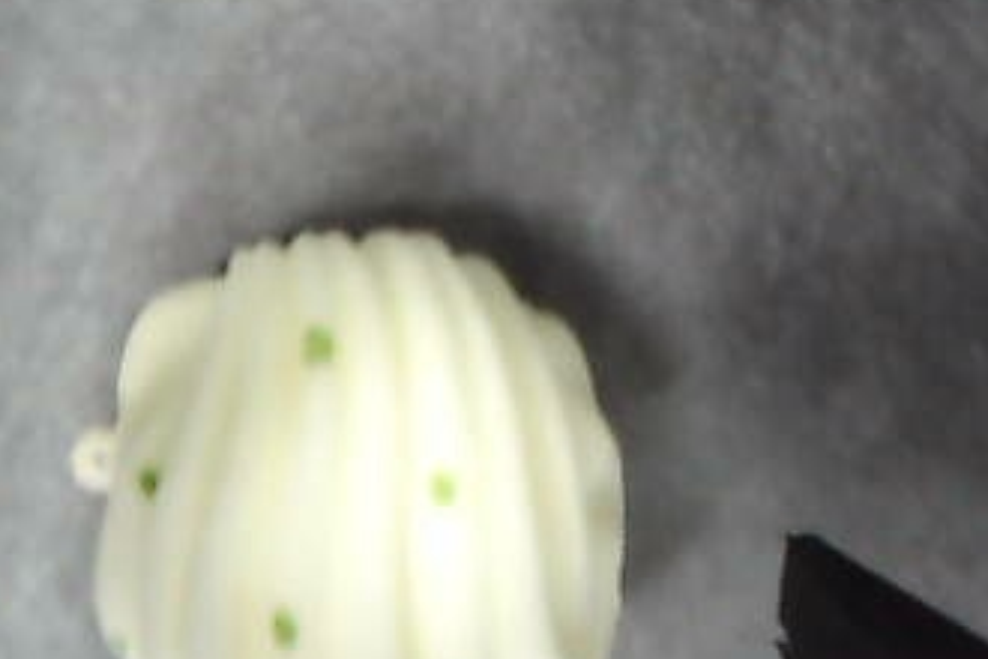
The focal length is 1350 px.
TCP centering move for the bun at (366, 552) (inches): 0.1 to the left / 0.2 up
